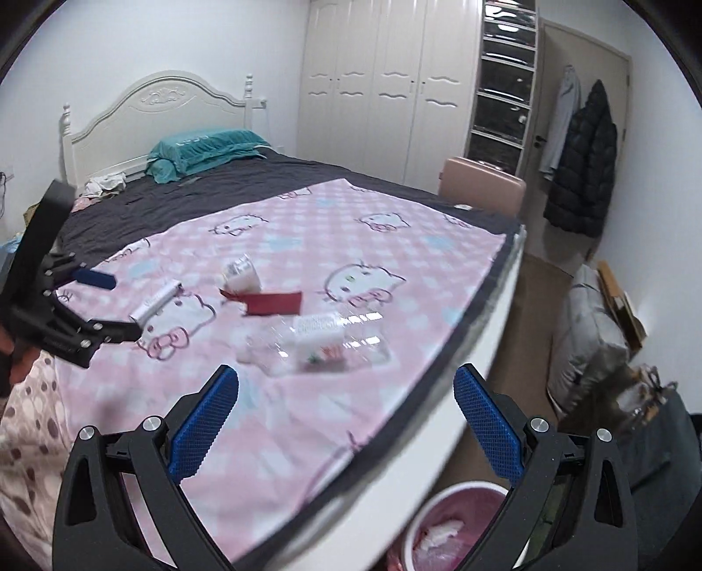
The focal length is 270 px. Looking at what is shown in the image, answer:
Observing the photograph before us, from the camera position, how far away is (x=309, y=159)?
2.32 m

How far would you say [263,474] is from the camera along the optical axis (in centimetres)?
21.1

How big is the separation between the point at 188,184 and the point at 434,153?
5.091ft

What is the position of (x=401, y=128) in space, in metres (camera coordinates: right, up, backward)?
(0.409, 1.208, -1.671)

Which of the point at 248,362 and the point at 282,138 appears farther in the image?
the point at 282,138

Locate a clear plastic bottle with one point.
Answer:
[316,343]

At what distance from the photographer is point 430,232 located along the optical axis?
768mm

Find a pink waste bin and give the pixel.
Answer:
(456, 523)

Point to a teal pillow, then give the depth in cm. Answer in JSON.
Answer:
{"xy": [206, 146], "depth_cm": 128.4}

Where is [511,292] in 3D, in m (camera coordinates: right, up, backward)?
(0.408, 0.005, -0.576)

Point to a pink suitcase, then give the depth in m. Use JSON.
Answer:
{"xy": [483, 184], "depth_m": 1.101}

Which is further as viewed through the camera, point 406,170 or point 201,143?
point 406,170

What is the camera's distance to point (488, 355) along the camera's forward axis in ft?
1.32

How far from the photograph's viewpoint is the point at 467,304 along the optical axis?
17.69 inches

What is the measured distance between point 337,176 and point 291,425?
4.065 feet

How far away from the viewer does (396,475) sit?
245 mm

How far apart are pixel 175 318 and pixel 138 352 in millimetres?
91

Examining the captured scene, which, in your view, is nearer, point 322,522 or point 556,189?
point 322,522

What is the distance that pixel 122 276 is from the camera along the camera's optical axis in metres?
0.46

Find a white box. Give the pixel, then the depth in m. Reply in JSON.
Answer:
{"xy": [156, 300], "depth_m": 0.394}

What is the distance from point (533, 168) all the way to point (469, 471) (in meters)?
2.14

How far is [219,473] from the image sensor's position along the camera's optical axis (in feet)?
0.68

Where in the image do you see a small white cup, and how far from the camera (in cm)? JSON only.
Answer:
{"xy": [240, 274], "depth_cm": 43.7}
